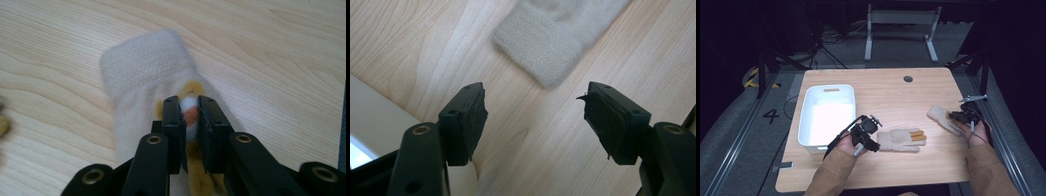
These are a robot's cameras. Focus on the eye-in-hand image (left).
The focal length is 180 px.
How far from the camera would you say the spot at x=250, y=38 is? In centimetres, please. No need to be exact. Roughly 18 cm.
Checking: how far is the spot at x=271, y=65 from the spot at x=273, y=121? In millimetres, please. Roughly 54 mm.
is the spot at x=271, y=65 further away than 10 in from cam Nope.
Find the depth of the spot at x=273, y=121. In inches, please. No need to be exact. Roughly 6 in.
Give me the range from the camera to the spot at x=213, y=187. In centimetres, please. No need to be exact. Roughly 8 cm.
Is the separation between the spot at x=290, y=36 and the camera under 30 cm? Yep.
